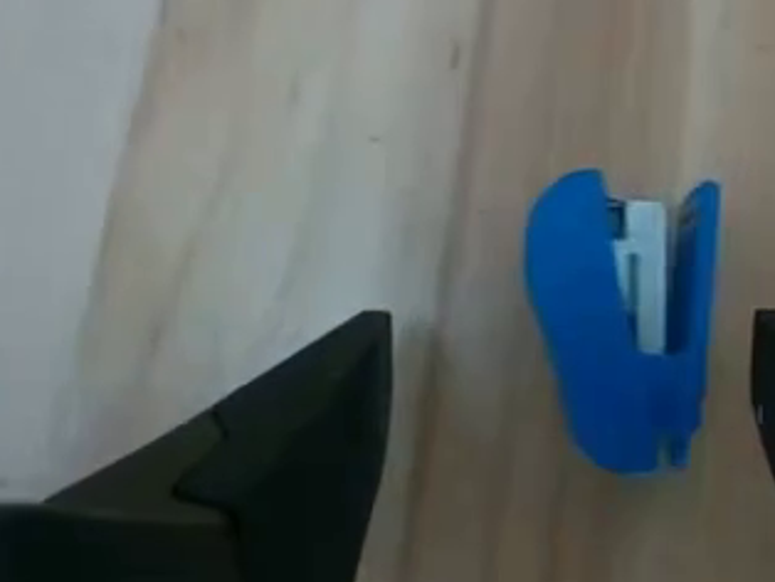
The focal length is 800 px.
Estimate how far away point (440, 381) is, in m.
0.118
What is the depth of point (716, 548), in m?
0.111
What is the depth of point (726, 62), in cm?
12.6
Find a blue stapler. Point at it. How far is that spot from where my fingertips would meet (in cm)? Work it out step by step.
Where the fingertips would meet: at (578, 345), depth ≈ 11.0 cm
Blue stapler: at (623, 304), depth ≈ 9.9 cm
Ahead = object depth - fingertip depth = 9.9 - 11.0 = -1.1 cm
Right of the fingertips ≈ 0.5 cm
Down from the fingertips ≈ -0.7 cm
Distance = √(ahead² + right² + down²) = √((-1.1)² + 0.5² + (-0.7)²) = 1.4 cm
